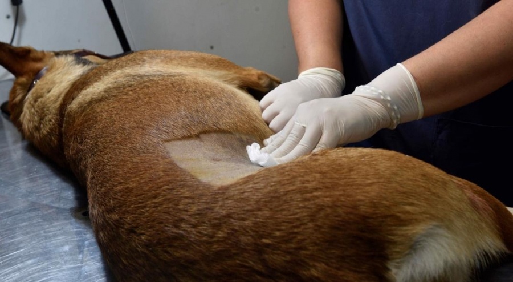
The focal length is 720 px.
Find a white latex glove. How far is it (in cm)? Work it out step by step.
Location: (349, 116)
Endpoints: (262, 152), (417, 89)
Span in pixels = √((417 − 262)² + (152 − 89)²) = 167 px
True span ≈ 21.0 cm
Depth = focal length × true span ÷ span in pixels = 720 × 21.0 ÷ 167 = 90.5 cm
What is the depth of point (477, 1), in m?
0.931
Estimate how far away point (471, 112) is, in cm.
99.6
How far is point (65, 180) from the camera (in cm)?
110.9
